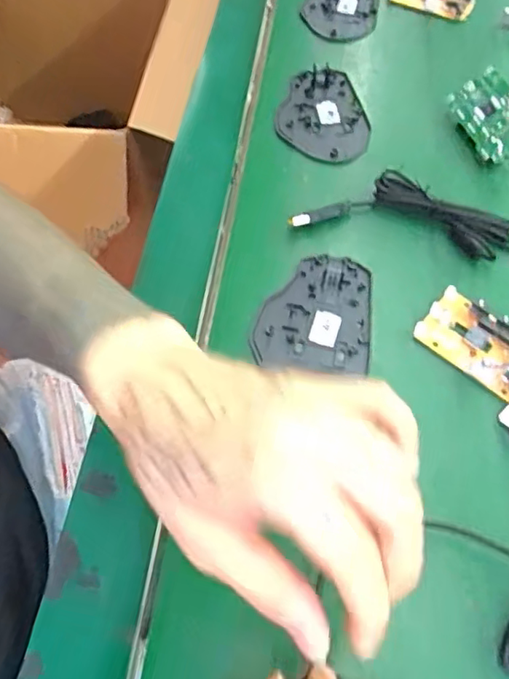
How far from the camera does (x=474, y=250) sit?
39.1 centimetres

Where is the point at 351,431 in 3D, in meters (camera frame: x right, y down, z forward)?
(0.038, 0.035, 0.235)

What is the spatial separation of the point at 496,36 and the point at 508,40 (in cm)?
1.2

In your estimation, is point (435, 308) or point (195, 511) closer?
point (195, 511)

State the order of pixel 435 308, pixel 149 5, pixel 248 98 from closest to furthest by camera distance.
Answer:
pixel 435 308 < pixel 248 98 < pixel 149 5

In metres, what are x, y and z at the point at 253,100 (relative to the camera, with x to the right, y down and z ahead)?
(-0.001, -0.216, 0.497)

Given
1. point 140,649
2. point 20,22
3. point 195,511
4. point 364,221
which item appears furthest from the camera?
point 20,22

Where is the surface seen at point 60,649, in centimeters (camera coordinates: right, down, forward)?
(-9.2, 14.5, 29.7)

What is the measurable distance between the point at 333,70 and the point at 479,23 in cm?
17.0

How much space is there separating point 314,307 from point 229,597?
0.173m

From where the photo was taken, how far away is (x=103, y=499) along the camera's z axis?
0.328 m

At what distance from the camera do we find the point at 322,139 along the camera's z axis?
0.458 m

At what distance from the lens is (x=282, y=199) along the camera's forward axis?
42.6 centimetres

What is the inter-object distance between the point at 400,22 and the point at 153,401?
0.497m

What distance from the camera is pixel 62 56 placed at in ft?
3.244

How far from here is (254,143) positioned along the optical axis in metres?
0.463

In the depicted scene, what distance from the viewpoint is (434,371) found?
1.193ft

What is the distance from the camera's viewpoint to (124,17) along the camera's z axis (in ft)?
2.947

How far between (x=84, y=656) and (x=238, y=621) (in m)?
0.077

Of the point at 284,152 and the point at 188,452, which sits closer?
the point at 188,452

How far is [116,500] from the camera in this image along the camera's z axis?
0.326 metres

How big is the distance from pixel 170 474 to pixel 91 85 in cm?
99.0

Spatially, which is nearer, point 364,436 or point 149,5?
point 364,436
